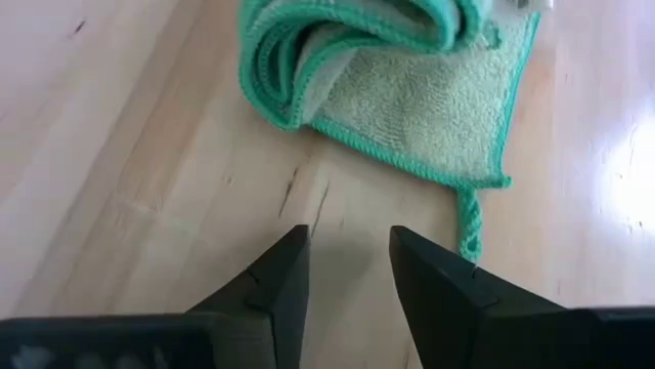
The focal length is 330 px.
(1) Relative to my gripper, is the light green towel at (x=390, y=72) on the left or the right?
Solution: right
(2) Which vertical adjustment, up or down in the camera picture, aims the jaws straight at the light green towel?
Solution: up
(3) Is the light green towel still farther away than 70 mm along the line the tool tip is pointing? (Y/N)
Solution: N
